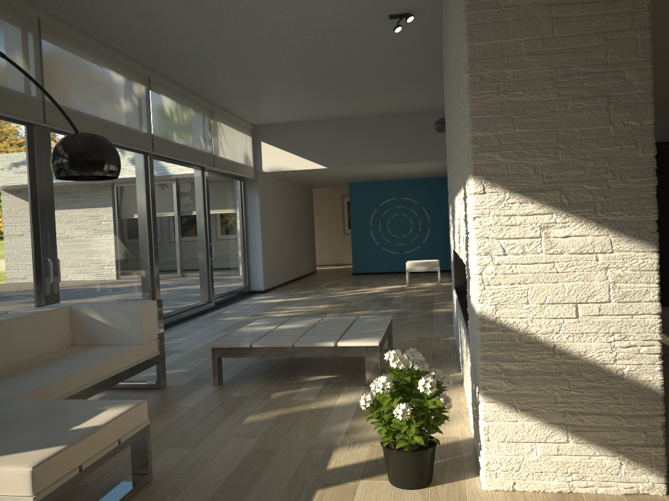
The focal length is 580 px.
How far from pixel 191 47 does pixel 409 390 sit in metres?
4.82

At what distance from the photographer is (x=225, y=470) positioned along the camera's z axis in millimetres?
2691

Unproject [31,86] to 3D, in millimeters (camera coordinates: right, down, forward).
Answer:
(-2456, -1272, 4699)

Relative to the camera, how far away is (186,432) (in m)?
3.25

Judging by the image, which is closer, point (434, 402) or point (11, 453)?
point (11, 453)

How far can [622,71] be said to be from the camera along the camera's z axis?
2.24 meters

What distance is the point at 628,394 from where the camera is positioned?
89.0 inches

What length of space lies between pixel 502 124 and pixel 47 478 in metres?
2.09

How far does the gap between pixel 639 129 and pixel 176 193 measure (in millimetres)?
6287

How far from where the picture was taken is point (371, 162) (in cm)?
1012

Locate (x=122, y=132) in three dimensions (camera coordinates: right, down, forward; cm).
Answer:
(-221, -115, 605)

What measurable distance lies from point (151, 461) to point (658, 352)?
219 centimetres

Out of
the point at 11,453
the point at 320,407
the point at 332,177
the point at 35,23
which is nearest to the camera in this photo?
the point at 11,453

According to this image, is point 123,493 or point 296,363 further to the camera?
point 296,363

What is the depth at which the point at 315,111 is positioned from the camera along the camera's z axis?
952 centimetres

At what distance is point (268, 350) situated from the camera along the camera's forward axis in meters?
4.14

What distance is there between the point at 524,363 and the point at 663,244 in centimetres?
555

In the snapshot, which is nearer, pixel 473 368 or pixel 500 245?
pixel 500 245

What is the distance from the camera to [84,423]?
90.6 inches

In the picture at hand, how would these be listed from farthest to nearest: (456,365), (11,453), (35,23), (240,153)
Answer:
(240,153)
(35,23)
(456,365)
(11,453)

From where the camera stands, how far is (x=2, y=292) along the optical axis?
4.39 metres

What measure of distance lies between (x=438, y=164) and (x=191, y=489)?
8691 mm

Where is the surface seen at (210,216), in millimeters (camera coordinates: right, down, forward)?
(-1920, -406, 8983)
